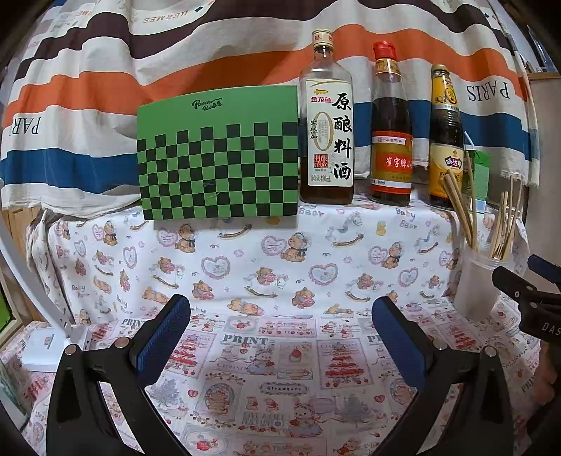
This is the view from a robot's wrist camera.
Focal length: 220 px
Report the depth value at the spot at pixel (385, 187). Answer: The spot at pixel (385, 187) appears at a camera distance of 265 mm.
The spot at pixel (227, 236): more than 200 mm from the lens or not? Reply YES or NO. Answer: YES
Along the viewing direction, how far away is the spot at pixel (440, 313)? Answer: The range from the camera to the spot at pixel (440, 313) is 246 mm.
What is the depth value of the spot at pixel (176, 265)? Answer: Measured from the camera, the spot at pixel (176, 265) is 256 mm away.
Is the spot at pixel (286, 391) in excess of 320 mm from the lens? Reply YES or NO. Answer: NO
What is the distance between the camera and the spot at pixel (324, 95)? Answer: Measured from the camera, the spot at pixel (324, 95) is 220 mm away.
